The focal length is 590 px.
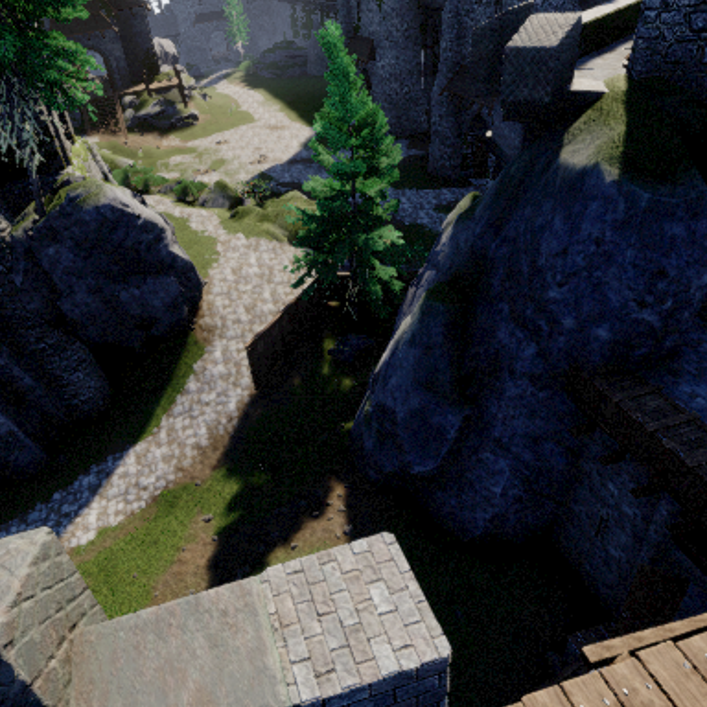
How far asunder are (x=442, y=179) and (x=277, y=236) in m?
15.5

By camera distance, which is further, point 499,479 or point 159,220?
point 159,220

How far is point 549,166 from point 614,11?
10357 millimetres

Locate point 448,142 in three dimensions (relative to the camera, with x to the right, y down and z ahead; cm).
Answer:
(591, -1341, 4040)

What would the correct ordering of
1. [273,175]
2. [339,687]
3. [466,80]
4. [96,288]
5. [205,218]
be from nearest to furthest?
1. [339,687]
2. [96,288]
3. [205,218]
4. [466,80]
5. [273,175]

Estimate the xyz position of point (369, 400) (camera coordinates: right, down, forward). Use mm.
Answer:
(457, 1642, 19808)

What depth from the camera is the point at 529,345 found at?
49.2 feet

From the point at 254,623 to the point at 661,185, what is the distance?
1265 cm

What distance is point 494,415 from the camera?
52.1 ft

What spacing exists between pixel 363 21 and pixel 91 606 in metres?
55.2

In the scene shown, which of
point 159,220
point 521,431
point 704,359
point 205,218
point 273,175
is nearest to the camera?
point 704,359

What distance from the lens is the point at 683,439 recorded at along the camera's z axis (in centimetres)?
1179

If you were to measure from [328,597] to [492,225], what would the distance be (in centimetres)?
1476

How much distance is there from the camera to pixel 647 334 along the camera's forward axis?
13425mm

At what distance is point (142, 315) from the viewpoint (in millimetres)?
22168

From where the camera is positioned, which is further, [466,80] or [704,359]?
[466,80]

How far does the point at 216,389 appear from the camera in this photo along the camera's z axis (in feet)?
73.4

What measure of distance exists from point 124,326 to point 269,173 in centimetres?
2503

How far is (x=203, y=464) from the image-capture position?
20087mm

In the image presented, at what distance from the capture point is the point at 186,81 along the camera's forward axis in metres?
60.3

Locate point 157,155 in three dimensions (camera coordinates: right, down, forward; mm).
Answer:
(-16844, -16612, 50626)

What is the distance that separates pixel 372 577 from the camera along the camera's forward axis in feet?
12.8

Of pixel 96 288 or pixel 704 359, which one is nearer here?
pixel 704 359
